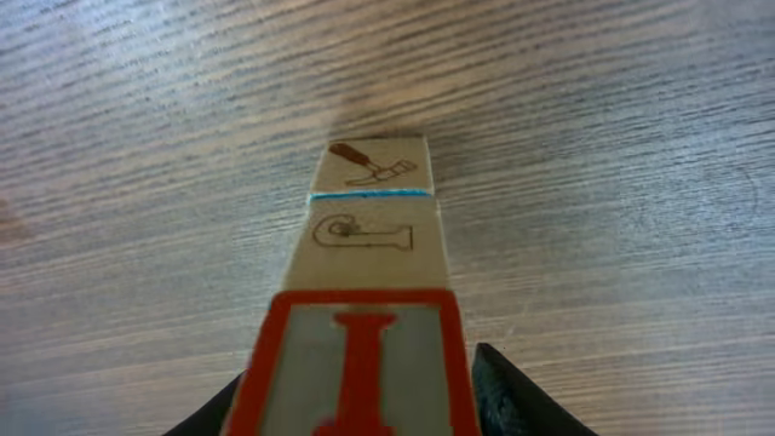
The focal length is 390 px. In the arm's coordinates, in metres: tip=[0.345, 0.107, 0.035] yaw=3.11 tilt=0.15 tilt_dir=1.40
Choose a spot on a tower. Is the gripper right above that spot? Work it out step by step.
Tower: pixel (368, 225)
Going straight down, the gripper lands at: (387, 242)
Offset right in the image ≈ -0.003 m
Offset up in the image ≈ 0.035 m
Image right, in the arm's axes = (cos(yaw), sin(yaw)) = (cos(3.11), sin(3.11)) = (-1.000, 0.032)
Image up, in the arm's axes = (-sin(yaw), cos(yaw)) = (-0.032, -1.000)
Move = offset right × image right + offset up × image up = -0.003 × (-1.000, 0.032) + 0.035 × (-0.032, -1.000) = (0.002, -0.035) m
New position = tip + move = (0.345, 0.107) + (0.002, -0.035) = (0.347, 0.072) m
Length of the move = √(0.002² + (-0.035)²) = 0.035 m
Lined up (within 0.02 m)? 0.035 ≥ 0.02, so no
